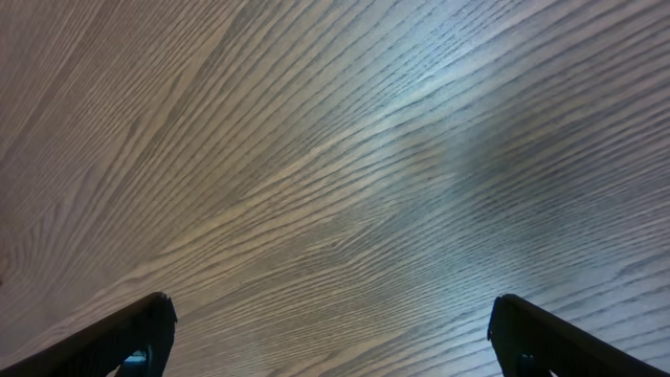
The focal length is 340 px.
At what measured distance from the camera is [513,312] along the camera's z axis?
84 millimetres

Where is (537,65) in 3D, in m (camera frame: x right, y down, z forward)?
(0.121, -0.071, 0.197)

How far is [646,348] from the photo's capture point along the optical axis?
214 millimetres

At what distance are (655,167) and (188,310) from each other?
410mm

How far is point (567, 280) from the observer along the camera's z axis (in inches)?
8.68

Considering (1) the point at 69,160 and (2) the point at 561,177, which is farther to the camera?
(1) the point at 69,160

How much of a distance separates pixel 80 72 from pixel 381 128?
0.314 m

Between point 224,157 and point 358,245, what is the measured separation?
0.457 feet

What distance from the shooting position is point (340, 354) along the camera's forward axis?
0.307m

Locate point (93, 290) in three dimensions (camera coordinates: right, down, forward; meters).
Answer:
(-0.304, 0.132, 0.429)

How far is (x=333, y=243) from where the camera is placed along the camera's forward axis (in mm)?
280

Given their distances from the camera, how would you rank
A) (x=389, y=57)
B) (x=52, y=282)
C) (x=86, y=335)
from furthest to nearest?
(x=52, y=282) > (x=389, y=57) > (x=86, y=335)

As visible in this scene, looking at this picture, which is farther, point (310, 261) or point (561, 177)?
point (310, 261)

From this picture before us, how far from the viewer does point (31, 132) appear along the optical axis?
0.393 metres

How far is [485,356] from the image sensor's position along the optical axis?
0.255m

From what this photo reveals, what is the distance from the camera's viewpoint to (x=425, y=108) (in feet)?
0.744

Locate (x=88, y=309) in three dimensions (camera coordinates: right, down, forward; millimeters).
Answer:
(-322, 162, 444)

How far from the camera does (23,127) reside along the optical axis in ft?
1.302

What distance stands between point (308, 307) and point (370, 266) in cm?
7.7

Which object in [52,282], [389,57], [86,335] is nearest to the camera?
[86,335]

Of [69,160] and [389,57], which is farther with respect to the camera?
[69,160]

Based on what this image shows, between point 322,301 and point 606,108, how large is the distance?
9.60 inches

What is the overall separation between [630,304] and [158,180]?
0.389 metres
